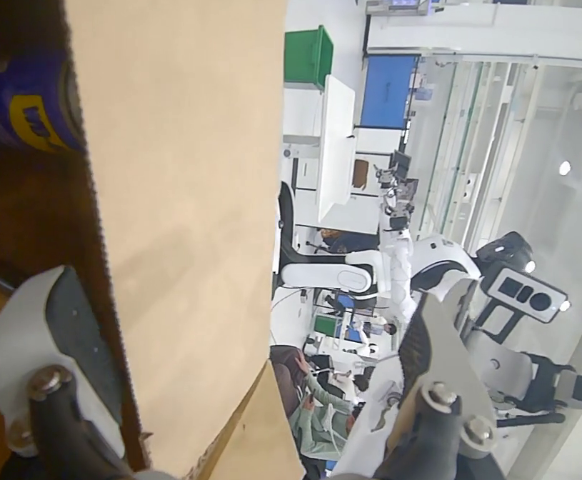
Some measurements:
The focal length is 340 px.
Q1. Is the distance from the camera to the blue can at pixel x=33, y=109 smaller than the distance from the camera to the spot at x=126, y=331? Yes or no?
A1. No

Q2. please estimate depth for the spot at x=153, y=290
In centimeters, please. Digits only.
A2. 11.0

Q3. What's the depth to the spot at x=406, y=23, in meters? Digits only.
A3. 5.057

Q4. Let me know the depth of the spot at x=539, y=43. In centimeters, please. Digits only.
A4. 443.4

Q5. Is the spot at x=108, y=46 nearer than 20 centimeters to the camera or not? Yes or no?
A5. Yes

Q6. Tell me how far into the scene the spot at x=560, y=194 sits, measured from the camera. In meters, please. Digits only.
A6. 5.339

